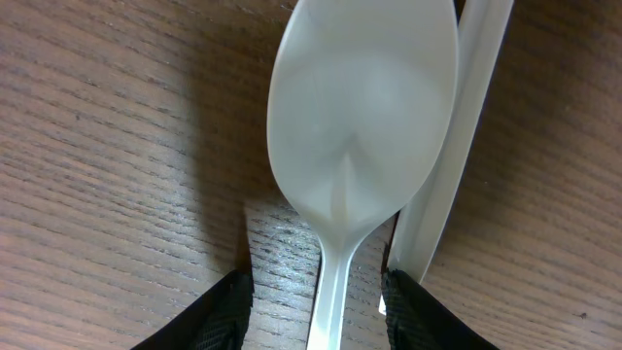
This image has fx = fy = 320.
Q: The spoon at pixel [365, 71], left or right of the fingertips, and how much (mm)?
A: right: 12 mm
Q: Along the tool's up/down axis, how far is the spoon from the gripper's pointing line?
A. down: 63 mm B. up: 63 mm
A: B.
